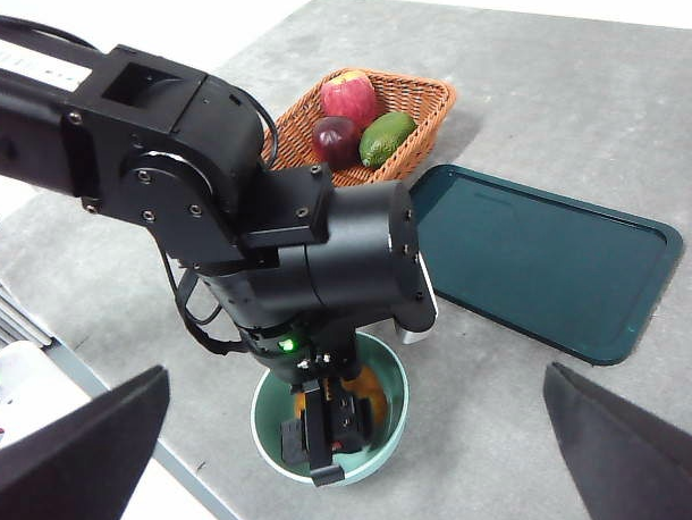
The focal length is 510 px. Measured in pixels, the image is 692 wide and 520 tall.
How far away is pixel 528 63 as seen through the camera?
69.6 cm

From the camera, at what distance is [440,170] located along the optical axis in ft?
1.940

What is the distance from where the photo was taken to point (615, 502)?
0.308 feet

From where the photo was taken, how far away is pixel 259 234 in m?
0.233

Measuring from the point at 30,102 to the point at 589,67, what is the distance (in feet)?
2.162

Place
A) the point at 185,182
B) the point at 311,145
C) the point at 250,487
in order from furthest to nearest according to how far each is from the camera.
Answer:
the point at 311,145
the point at 250,487
the point at 185,182

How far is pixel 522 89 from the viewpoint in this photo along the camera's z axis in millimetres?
661

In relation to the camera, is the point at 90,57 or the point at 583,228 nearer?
the point at 90,57

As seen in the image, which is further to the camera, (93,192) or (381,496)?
(381,496)

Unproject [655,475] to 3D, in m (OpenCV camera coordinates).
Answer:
(0.050, 0.035, 0.082)

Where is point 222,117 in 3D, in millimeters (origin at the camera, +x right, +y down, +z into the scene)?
(-54, -62, 225)

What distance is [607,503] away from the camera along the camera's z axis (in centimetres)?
9.6

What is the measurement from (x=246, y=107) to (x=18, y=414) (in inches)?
17.42

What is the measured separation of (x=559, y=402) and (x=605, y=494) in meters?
0.020

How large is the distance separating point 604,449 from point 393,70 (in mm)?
743

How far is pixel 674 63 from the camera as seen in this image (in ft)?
2.040

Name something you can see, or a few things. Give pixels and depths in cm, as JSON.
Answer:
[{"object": "tray", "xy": [541, 265], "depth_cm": 47.4}]

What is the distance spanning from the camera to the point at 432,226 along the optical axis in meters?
0.538
